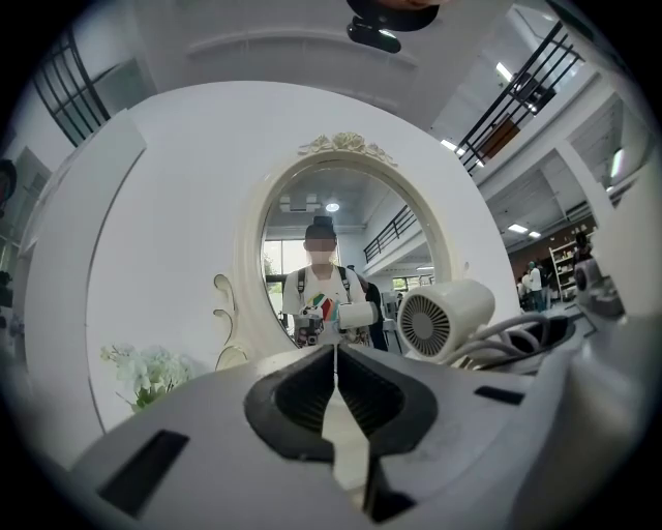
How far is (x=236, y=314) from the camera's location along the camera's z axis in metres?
0.243

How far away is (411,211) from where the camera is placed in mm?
444

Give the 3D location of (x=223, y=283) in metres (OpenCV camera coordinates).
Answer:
(-0.199, 0.031, 0.253)

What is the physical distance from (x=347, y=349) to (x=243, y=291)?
0.226 meters

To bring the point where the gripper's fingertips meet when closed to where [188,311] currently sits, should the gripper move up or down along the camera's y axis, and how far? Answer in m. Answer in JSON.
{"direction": "down", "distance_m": 0.034}

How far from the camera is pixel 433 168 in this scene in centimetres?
52.4

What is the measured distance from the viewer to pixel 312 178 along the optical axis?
0.407 meters

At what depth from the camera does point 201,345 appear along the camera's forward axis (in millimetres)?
221

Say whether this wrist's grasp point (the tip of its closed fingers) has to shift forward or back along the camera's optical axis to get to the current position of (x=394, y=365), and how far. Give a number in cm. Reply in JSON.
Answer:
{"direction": "back", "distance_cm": 4.1}

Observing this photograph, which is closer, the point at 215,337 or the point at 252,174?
the point at 215,337

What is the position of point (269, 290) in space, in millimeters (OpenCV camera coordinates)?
(-121, 47, 288)

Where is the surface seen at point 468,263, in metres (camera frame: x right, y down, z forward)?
(0.395, -0.008, 0.371)

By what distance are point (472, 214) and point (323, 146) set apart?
2.085ft

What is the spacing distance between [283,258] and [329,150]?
33.0 cm

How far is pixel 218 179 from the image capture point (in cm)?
32.9

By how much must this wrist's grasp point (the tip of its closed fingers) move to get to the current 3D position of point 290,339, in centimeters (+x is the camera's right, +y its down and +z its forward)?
(-8.6, 8.2, 15.8)

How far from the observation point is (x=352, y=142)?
39.1 centimetres

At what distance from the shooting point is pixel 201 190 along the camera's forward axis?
31.5 cm

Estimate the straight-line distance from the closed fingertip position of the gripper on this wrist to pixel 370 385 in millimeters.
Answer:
45

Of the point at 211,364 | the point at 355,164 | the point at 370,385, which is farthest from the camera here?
the point at 355,164

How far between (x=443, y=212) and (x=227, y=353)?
64.6 cm

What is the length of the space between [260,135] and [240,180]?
23.0cm

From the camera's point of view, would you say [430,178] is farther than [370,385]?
Yes

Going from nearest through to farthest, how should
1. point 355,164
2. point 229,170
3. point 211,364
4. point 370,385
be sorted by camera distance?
point 370,385 < point 211,364 < point 229,170 < point 355,164

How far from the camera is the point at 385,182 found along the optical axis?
45.5cm

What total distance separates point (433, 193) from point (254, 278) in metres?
0.575
